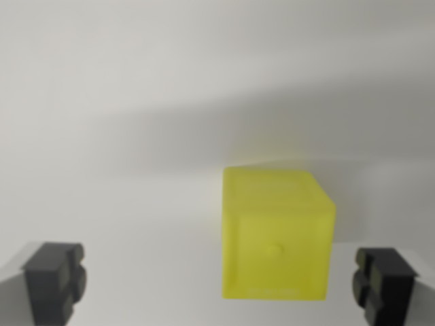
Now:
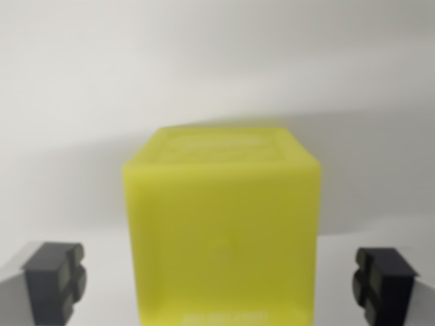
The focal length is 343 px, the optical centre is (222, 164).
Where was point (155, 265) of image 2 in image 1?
[237, 258]
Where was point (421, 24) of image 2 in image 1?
[400, 111]
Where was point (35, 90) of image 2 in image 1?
[145, 141]
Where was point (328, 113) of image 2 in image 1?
[338, 163]
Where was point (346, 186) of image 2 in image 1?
[348, 211]
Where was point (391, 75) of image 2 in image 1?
[380, 141]
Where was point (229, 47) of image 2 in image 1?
[275, 119]
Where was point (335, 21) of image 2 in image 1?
[345, 107]
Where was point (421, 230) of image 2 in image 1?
[397, 242]
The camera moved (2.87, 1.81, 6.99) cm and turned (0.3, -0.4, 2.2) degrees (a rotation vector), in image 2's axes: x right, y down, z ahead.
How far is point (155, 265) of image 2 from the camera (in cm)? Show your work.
In image 1: (237, 258)
Lens distortion: small
With the camera's turn undone = (237, 258) rotated by (-0.3, 0.4, -2.2) degrees = (243, 259)
Shift in x = 243 - 155 = 88 px
Pixels from centre = 243 - 222 = 21 px
Depth = (focal length * move right - pixels from centre * move ahead) / shift = (343 * 2.87 - 21 * 6.99) / 88 = (984.41 - 146.79) / 88 = 837.62 / 88 = 9.5 cm
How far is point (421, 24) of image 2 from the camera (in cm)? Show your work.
In image 1: (400, 111)
Lens distortion: small
With the camera's turn undone = (400, 111) rotated by (-0.3, 0.4, -2.2) degrees = (401, 106)
Shift in y = 106 - 24 = 82 px
Pixels from centre = 106 - 164 = -58 px
Depth = (focal length * move down - pixels from centre * move ahead) / shift = (343 * 1.81 - (-58) * 6.99) / 82 = (620.83 - (-405.42)) / 82 = 1026.25 / 82 = 12.5 cm
